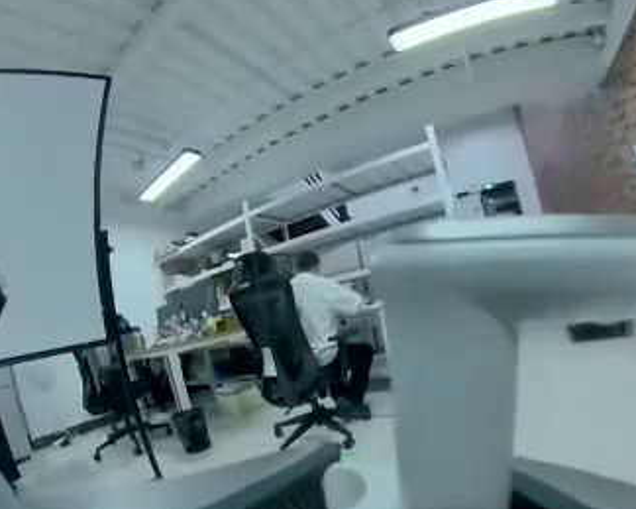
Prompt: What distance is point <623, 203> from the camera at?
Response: 201 cm, roughly.

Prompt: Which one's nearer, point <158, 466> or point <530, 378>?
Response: Point <158, 466> is closer.

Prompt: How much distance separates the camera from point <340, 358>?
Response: Point <340, 358> sits about 164 cm away.

